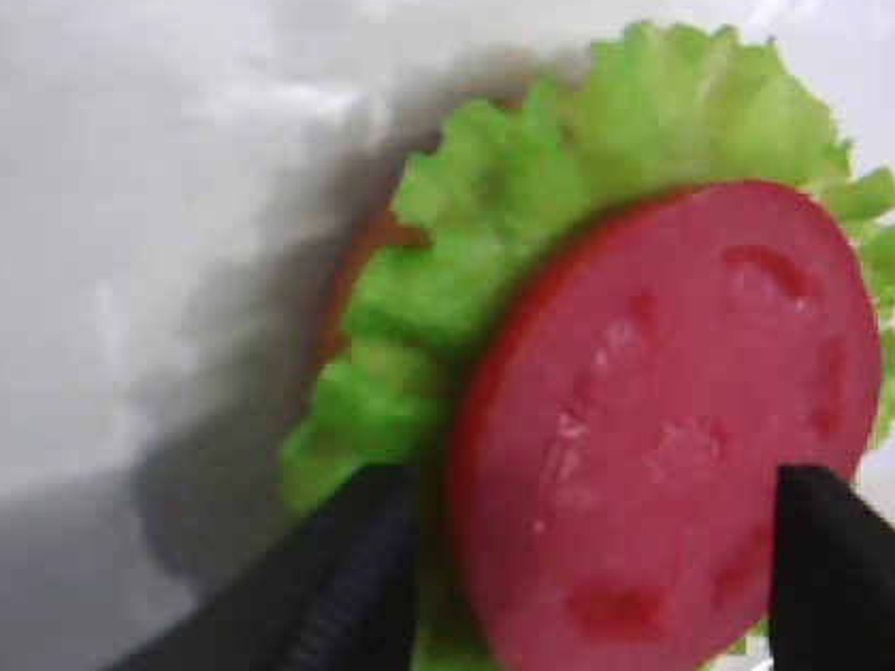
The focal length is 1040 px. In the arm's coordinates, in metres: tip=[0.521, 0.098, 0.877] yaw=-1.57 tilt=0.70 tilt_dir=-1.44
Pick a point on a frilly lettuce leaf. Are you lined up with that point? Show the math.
Frilly lettuce leaf: at (486, 199)
Spot straight below the gripper: (502, 481)
Offset right in the image ≈ 0.004 m
Offset up in the image ≈ 0.035 m
Image right, in the arm's axes = (cos(yaw), sin(yaw)) = (cos(-1.57), sin(-1.57)) = (0.001, -1.000)
Image up, in the arm's axes = (-sin(yaw), cos(yaw)) = (1.000, 0.001)
Move = offset right × image right + offset up × image up = 0.004 × (0.001, -1.000) + 0.035 × (1.000, 0.001) = (0.035, -0.004) m
New position = tip + move = (0.521, 0.098) + (0.035, -0.004) = (0.556, 0.094) m
Length of the move = √(0.035² + (-0.004)²) = 0.035 m
Lined up (within 0.02 m)? 0.035 ≥ 0.02, so no
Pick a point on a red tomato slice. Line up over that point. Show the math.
Red tomato slice: at (655, 435)
Spot straight below the gripper: (502, 481)
Offset right in the image ≈ 0.026 m
Offset up in the image ≈ -0.001 m
Image right, in the arm's axes = (cos(yaw), sin(yaw)) = (cos(-1.57), sin(-1.57)) = (0.001, -1.000)
Image up, in the arm's axes = (-sin(yaw), cos(yaw)) = (1.000, 0.001)
Move = offset right × image right + offset up × image up = 0.026 × (0.001, -1.000) + (-0.001) × (1.000, 0.001) = (-0.001, -0.026) m
New position = tip + move = (0.521, 0.098) + (-0.001, -0.026) = (0.520, 0.072) m
Length of the move = √((-0.001)² + (-0.026)²) = 0.026 m
Already lined up (within 0.02 m)? 0.026 ≥ 0.02, so no
